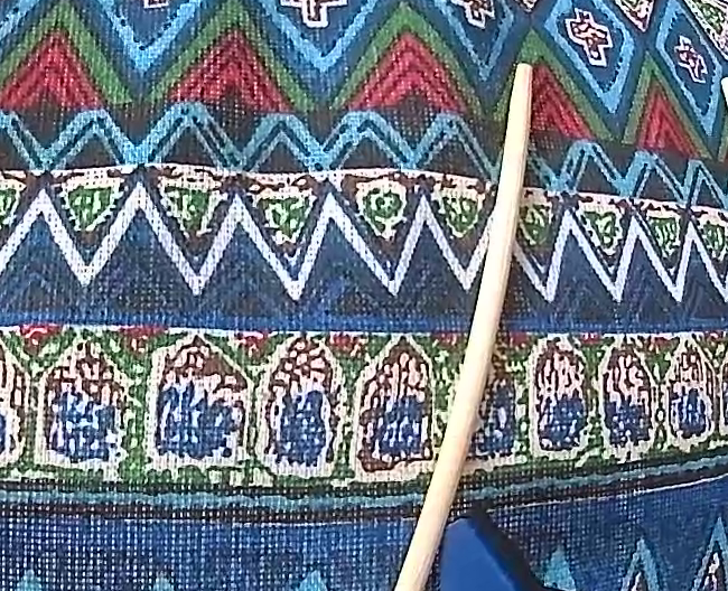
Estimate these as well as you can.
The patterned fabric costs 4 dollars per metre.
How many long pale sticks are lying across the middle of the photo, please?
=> Just one
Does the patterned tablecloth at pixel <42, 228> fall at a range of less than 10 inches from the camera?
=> yes
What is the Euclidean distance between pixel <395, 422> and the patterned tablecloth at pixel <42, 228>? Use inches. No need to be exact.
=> about 4 inches
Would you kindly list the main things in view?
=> Patterned fabric, a pale stick, a blue object
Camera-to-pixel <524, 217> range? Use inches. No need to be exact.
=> about 8 inches
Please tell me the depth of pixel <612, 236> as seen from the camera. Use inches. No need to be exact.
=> about 8 inches
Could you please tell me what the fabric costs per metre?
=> 4 dollars
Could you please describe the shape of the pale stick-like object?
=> It is long, thin and slightly curved.
